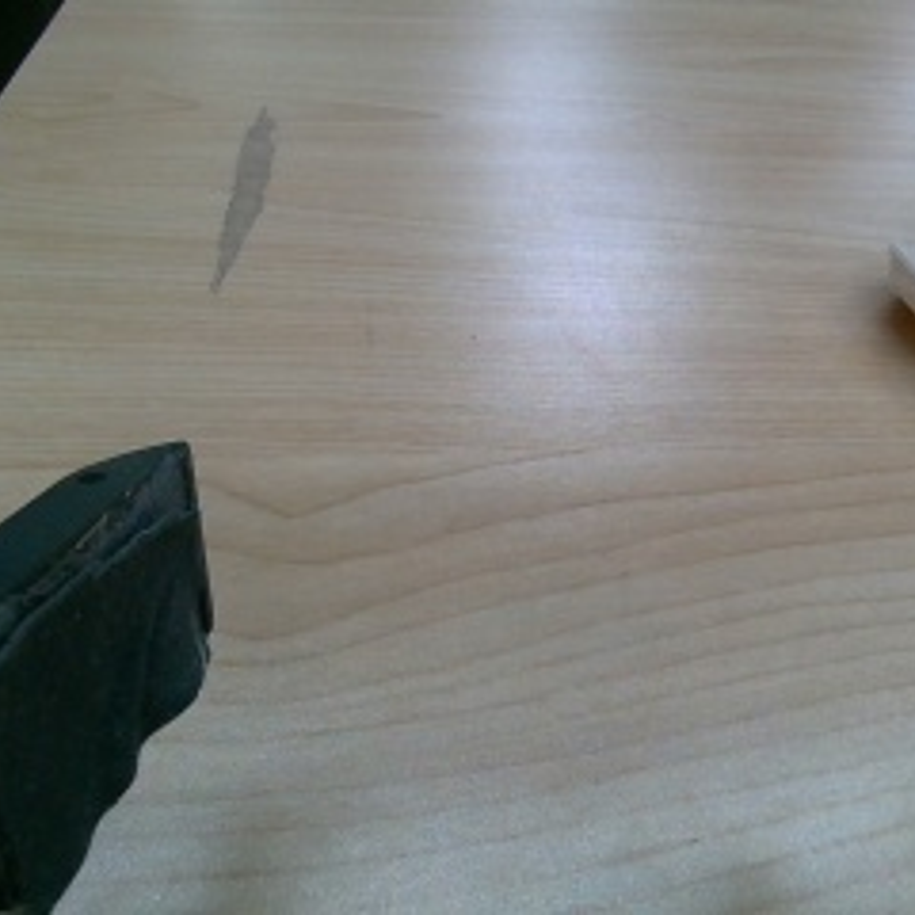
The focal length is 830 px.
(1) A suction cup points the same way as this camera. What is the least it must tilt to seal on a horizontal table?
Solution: 43 degrees
